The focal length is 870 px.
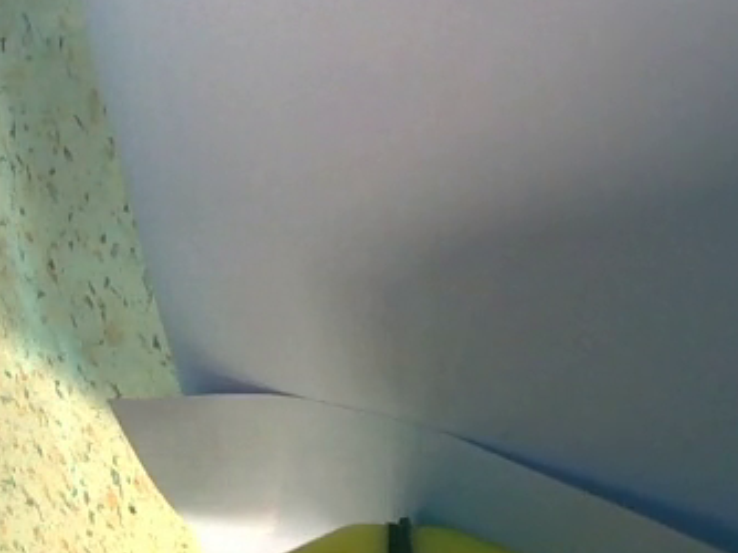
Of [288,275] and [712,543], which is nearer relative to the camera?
[712,543]

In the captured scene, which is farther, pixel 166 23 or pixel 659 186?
pixel 166 23

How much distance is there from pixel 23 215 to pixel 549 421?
10.9cm

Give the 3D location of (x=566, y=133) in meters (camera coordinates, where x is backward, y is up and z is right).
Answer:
(-0.068, 0.011, 0.016)

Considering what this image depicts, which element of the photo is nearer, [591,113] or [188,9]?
[591,113]

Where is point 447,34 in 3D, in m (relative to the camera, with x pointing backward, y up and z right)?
(-0.074, 0.021, 0.007)

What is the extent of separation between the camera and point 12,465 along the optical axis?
192 mm

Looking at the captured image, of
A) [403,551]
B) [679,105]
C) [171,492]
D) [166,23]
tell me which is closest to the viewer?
[679,105]

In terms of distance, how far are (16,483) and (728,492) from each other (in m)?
0.167

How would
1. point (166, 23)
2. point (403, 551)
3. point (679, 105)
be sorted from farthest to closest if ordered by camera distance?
point (166, 23)
point (403, 551)
point (679, 105)

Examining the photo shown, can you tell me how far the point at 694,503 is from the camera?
6.9 cm

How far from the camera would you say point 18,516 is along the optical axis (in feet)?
0.646

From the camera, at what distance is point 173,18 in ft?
0.339

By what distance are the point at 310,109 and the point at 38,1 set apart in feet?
0.202

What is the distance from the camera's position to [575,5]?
6.5 cm

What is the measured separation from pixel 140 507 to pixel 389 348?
7.6 cm

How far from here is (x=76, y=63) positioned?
0.405 ft

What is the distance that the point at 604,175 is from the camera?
0.067m

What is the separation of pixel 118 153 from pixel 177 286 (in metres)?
0.021

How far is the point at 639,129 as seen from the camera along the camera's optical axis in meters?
0.064

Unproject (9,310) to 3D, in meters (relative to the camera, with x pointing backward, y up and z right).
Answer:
(-0.168, -0.006, -0.069)

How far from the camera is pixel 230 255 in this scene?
10.8 cm
